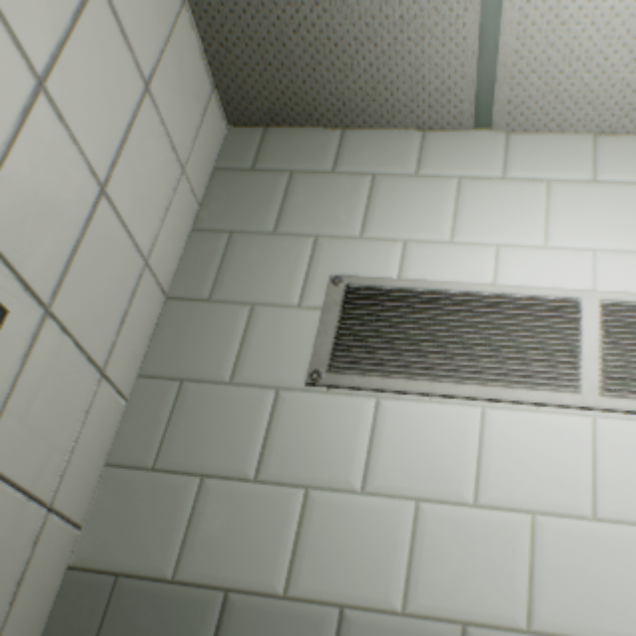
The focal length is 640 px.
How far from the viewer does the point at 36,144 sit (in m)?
1.32

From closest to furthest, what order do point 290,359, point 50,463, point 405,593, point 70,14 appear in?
1. point 405,593
2. point 50,463
3. point 70,14
4. point 290,359

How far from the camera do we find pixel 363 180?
197cm

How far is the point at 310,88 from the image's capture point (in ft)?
6.69

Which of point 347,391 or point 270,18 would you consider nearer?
point 347,391

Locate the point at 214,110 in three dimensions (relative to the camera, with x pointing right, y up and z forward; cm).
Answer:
(-30, 60, 210)

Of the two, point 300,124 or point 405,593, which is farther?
point 300,124

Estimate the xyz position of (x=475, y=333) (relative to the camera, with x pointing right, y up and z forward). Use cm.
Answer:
(39, -5, 156)

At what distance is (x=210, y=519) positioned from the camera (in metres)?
1.40

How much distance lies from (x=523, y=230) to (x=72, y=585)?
142 cm

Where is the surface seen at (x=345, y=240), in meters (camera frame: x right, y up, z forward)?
(0.08, 0.20, 1.84)

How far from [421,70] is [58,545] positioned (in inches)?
60.8

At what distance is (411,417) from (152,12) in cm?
116

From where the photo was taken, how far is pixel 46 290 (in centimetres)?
134

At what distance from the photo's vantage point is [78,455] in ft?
4.69

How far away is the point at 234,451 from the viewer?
4.89 ft

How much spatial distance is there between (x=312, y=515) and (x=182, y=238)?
3.02 feet

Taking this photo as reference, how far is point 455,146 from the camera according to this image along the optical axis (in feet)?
6.55

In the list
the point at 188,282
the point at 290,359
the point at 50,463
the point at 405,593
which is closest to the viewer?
the point at 405,593

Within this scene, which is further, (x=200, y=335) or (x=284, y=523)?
(x=200, y=335)

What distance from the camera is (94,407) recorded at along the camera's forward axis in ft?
4.89

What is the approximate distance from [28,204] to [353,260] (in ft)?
2.65

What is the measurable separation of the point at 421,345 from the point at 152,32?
100 centimetres
